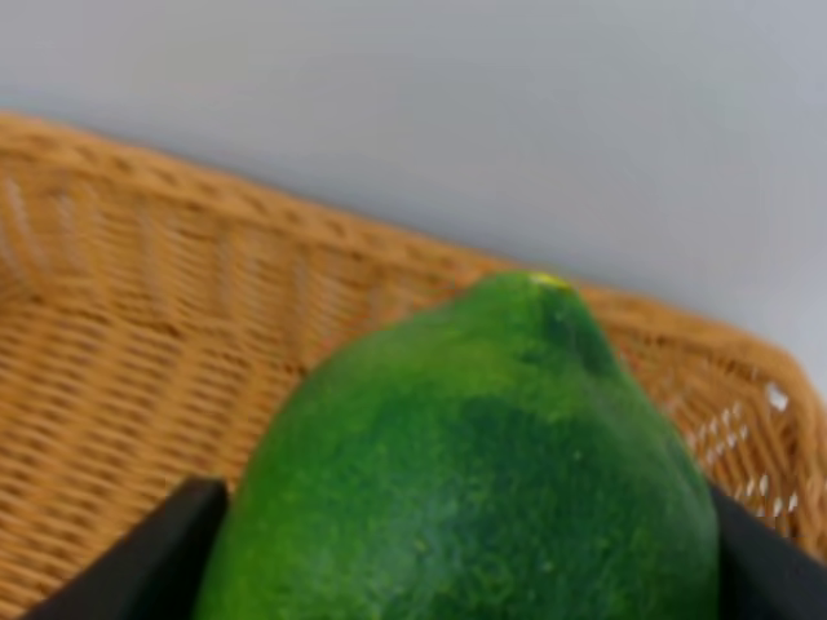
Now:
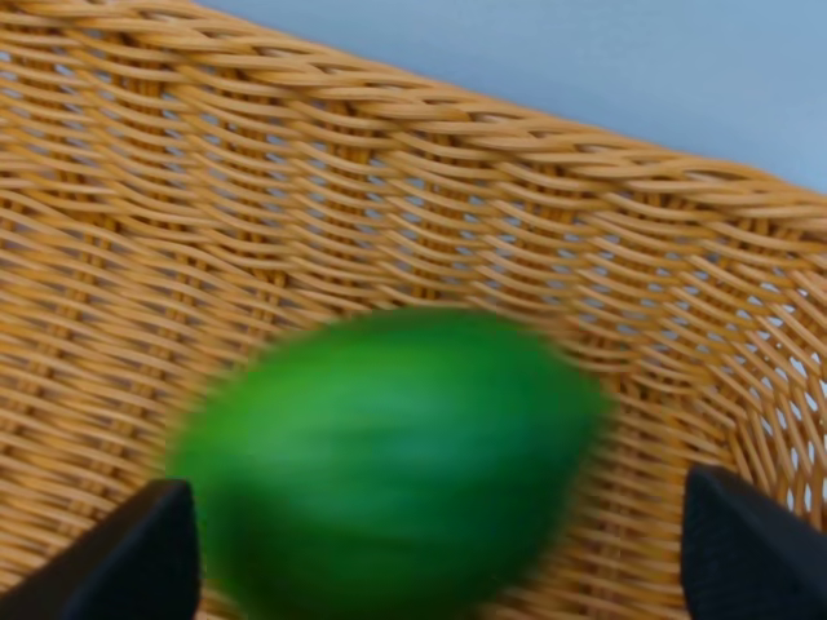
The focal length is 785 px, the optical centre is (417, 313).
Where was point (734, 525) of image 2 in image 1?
on the gripper
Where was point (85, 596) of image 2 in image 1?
on the gripper
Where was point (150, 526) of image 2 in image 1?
on the gripper
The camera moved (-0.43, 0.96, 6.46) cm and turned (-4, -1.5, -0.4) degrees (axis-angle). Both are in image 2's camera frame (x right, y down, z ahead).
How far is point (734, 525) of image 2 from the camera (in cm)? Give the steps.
Match in image 1: it moves with the camera, so can't triangulate
Depth: about 10.9 cm
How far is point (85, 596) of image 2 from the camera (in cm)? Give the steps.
Match in image 1: it moves with the camera, so can't triangulate
Depth: about 8.7 cm
